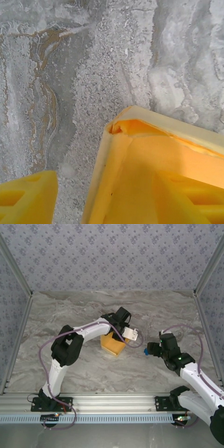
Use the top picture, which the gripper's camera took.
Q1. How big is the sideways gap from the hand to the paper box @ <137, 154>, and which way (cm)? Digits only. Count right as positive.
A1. 2.0

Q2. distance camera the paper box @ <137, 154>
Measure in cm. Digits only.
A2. 11.2

